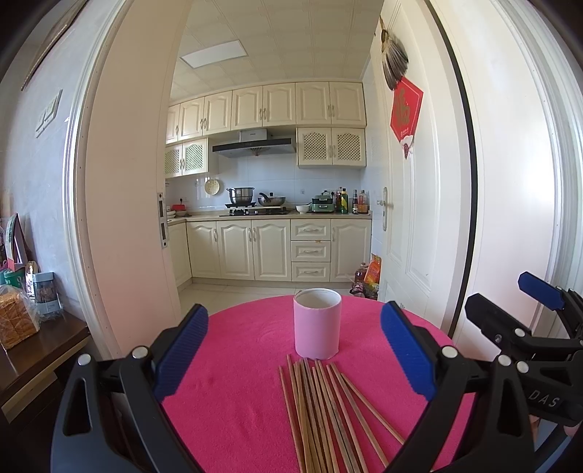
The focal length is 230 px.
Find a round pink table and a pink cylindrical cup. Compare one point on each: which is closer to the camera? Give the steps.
Round pink table: at (233, 392), depth ≈ 27.2 cm
Pink cylindrical cup: at (317, 323), depth ≈ 33.5 cm
Compare the depths: 27.2 < 33.5
Closer: round pink table
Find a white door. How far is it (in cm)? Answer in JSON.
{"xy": [411, 218], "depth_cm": 82.4}
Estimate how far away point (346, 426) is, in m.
0.21
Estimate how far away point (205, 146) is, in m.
2.40
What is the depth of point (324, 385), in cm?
28.5
